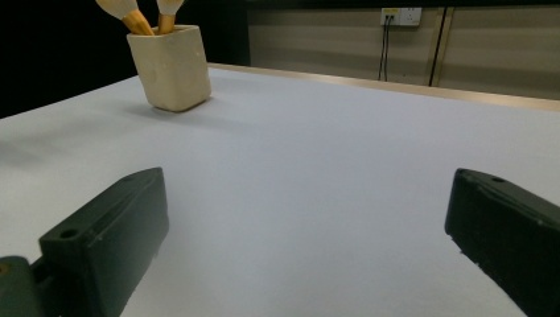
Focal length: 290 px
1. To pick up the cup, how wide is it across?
About 99 mm across.
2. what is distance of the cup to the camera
Maybe 378 mm.
